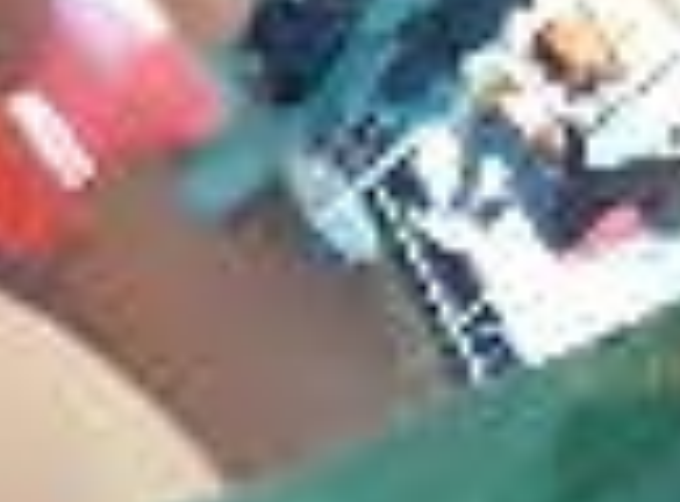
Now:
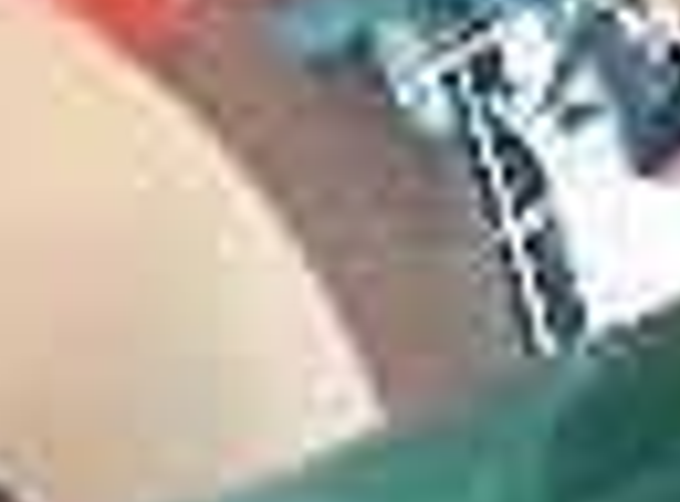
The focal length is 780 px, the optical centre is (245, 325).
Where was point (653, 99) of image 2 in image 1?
[555, 182]
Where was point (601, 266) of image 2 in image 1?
[541, 346]
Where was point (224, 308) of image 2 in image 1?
[98, 487]
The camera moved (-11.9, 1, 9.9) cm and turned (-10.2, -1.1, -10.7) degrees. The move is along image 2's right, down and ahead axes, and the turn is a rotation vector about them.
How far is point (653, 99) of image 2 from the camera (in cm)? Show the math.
Match in image 1: (555, 182)
Lens distortion: too large to triangulate
Estimated depth ≈ 248.4 cm
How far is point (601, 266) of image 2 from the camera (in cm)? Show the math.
Match in image 1: (541, 346)
Lens distortion: too large to triangulate
Estimated depth ≈ 316.0 cm
